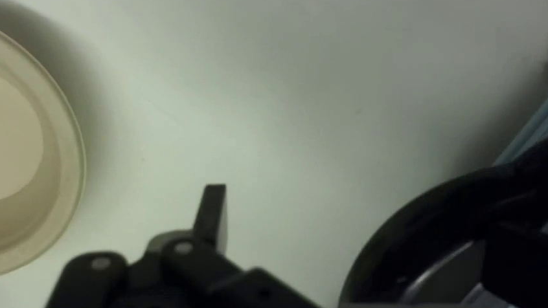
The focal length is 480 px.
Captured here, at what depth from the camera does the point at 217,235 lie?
13.0cm

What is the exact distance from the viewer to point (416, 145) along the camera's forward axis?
1.025ft

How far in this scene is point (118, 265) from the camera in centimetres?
10.8

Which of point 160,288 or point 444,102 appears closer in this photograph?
point 160,288

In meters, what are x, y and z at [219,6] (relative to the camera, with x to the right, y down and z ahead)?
(-0.032, -0.086, 0.274)

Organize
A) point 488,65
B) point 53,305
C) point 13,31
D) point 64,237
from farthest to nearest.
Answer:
point 64,237
point 488,65
point 13,31
point 53,305

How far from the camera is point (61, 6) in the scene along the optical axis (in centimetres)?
26.8

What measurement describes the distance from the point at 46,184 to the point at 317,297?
20.0 cm

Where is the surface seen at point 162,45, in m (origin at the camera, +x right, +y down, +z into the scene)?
(-0.066, -0.065, 0.280)

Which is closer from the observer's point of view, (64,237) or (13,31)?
(13,31)

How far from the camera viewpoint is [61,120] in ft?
0.839

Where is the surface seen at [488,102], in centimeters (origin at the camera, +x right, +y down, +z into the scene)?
(13.6, -3.3, 30.6)

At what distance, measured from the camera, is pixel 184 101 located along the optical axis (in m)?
0.292

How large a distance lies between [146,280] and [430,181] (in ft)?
0.818

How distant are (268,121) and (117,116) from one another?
3.71 inches

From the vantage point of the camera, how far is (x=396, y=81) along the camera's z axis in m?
0.297

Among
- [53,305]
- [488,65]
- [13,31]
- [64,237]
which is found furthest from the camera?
[64,237]

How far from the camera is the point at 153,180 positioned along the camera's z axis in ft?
1.013

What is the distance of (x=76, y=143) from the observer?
0.855 feet

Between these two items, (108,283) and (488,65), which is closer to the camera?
(108,283)

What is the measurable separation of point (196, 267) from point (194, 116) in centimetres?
19.6

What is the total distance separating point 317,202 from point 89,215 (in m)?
0.153

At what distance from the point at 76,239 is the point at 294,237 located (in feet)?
0.485
